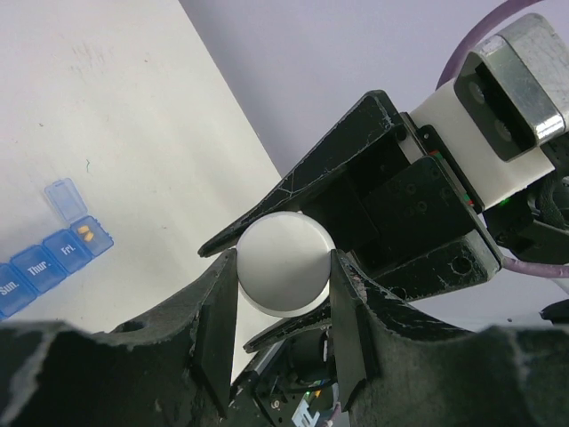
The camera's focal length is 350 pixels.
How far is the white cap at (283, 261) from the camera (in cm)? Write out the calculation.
Actual size ~ 4.3 cm
Opposite edges: (276, 316), (290, 212)
Apparent size = sqrt((290 - 276)**2 + (316 - 212)**2) = 105 px
Distance from the camera = focal length * actual size / apparent size = 350 * 4.3 / 105 = 14.3 cm
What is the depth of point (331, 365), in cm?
45.4
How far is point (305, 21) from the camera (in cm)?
65.4
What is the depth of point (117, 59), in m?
0.491
